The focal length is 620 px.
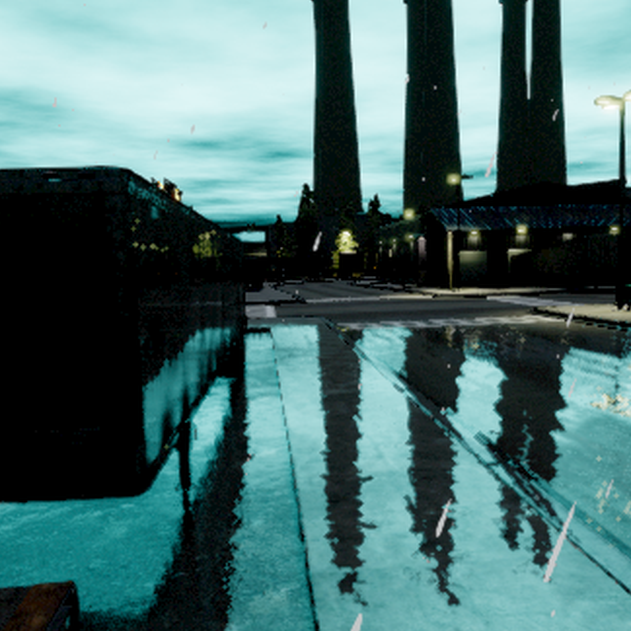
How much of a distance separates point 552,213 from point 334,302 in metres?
27.3

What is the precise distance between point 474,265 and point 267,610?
200 ft

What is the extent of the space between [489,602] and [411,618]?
0.67 meters

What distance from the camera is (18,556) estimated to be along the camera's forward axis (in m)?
7.04

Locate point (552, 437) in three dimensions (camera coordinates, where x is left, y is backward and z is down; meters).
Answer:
(-3.93, -10.30, 2.04)

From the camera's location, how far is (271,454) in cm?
1052

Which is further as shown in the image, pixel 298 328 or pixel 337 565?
pixel 298 328

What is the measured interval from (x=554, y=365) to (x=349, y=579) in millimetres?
13457

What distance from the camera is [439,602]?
4922mm

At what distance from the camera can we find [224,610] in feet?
18.9

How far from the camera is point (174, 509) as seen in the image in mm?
8257

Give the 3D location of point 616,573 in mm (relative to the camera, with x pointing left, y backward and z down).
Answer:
(-2549, -5229, 2196)

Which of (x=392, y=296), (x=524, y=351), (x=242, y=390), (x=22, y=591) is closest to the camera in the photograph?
(x=22, y=591)

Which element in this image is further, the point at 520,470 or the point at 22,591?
the point at 520,470

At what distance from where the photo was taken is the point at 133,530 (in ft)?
25.0

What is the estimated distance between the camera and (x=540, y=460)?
912cm

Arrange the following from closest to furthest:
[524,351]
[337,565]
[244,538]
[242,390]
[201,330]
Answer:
[337,565] < [244,538] < [201,330] < [242,390] < [524,351]

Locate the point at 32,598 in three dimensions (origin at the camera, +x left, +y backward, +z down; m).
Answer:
(1.35, -2.97, 1.36)

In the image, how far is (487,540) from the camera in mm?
5989

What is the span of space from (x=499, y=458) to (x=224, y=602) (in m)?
4.24

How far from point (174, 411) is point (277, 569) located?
82.1 inches

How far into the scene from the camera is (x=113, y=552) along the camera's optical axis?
705cm

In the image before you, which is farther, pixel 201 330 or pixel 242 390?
pixel 242 390
